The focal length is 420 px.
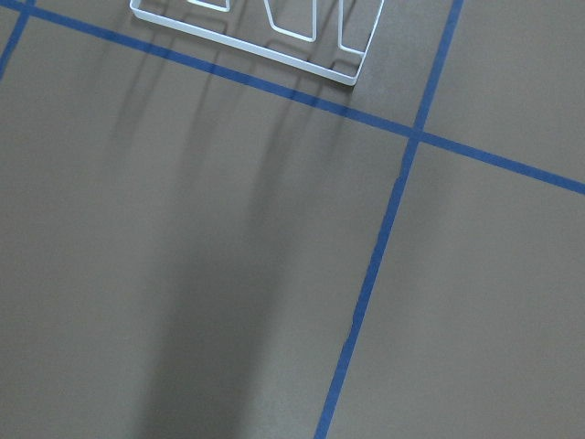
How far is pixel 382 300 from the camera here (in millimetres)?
389

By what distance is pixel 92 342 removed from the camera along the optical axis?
38.8cm

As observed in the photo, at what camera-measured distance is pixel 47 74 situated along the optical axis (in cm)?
42.9

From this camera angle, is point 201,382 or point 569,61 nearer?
point 201,382

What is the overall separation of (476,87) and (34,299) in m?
0.471

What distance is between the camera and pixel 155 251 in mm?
400

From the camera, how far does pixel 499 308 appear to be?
0.385m

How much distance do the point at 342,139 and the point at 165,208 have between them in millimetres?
183

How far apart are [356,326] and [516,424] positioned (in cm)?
16.3

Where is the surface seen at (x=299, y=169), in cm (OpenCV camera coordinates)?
(0.6, -4.7, 40.9)

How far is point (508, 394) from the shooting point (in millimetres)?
374

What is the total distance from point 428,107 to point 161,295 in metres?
0.313

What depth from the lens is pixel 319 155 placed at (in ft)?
1.346

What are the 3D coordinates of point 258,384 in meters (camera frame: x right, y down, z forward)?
(-0.032, 0.149, 0.379)

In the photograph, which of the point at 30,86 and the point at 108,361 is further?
the point at 30,86

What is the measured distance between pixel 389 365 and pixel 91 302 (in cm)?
28.0

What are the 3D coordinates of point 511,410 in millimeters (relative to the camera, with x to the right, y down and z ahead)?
(192, 170, 372)

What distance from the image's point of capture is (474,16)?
427 mm

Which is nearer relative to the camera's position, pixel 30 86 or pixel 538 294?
pixel 538 294

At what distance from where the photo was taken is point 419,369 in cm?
37.9

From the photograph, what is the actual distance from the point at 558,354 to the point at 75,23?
0.568m
